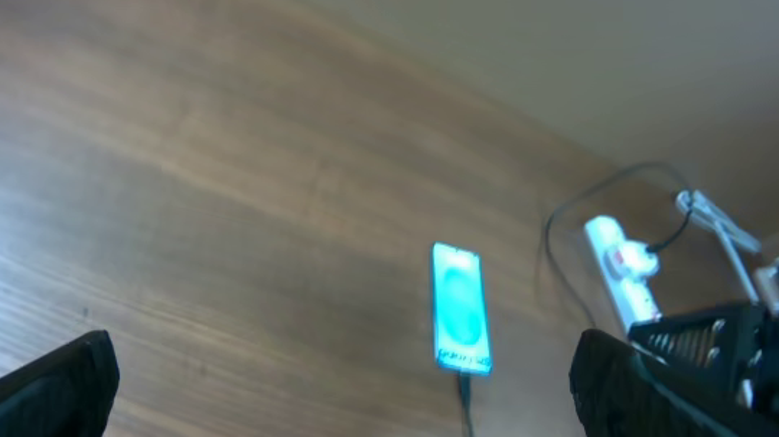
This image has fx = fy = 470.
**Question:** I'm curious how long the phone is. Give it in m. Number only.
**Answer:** 0.144

